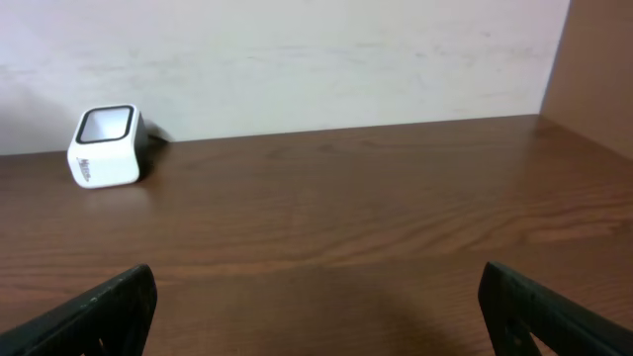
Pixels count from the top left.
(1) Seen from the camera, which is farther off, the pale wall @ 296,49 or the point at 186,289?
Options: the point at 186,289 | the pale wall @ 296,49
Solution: the pale wall @ 296,49
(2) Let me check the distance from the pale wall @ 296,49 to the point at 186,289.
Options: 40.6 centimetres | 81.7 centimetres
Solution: 40.6 centimetres
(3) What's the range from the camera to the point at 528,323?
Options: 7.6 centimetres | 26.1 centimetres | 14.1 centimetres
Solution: 7.6 centimetres
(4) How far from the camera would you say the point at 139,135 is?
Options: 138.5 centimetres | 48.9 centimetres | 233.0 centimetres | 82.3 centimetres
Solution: 48.9 centimetres
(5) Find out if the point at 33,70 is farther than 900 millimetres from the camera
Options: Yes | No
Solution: No
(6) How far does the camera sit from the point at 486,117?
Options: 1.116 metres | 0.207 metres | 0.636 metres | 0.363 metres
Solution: 0.636 metres
